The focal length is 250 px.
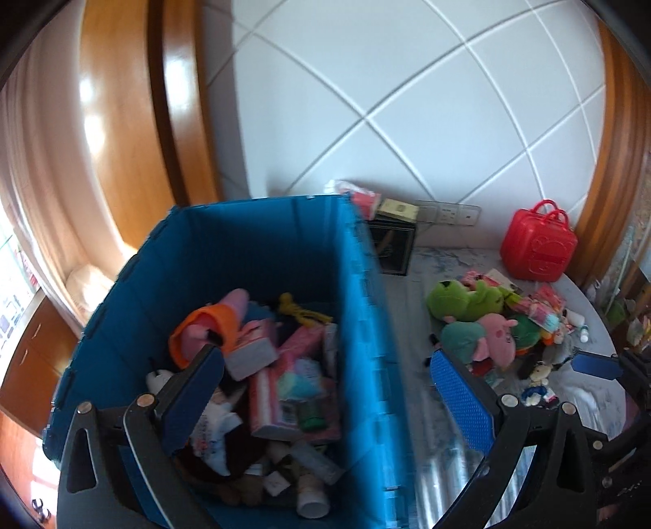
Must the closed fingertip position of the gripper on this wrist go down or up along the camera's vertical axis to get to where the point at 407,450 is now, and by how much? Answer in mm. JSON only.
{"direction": "down", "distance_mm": 103}

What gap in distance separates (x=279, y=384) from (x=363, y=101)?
0.713m

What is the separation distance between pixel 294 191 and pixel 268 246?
28.8cm

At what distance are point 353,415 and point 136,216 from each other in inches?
32.30

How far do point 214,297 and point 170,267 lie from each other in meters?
0.184

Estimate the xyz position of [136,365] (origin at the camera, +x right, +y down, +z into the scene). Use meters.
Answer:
(-0.316, 0.153, 0.312)

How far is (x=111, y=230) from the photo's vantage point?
84.6 cm

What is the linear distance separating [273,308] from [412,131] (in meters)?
0.650

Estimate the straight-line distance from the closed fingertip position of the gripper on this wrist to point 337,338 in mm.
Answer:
344

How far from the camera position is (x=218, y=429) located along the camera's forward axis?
0.951 feet

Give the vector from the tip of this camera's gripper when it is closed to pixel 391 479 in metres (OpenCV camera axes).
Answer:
(0.050, 0.121, 0.006)

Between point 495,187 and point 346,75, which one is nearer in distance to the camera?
point 346,75

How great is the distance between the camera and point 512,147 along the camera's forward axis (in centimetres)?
60.5

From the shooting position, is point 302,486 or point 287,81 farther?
point 287,81

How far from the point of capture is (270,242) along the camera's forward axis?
562 mm

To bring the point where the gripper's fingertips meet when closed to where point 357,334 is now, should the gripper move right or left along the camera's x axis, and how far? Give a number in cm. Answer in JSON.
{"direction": "right", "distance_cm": 4.0}

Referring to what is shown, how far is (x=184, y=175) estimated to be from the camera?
23.67 inches

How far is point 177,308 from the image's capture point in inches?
18.22

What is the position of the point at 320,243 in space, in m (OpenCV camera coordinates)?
(-0.010, -0.069, 0.571)

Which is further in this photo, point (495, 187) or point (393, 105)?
point (495, 187)

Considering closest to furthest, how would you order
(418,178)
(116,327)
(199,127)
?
(116,327) < (199,127) < (418,178)

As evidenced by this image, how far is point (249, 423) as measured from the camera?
1.121 ft

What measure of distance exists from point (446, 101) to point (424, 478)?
0.943m

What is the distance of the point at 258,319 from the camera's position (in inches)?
21.02

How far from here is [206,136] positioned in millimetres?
549

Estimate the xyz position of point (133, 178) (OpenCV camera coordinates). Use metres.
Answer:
(-0.572, -0.286, 0.542)

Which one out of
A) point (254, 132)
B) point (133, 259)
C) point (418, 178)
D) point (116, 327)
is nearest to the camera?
point (116, 327)
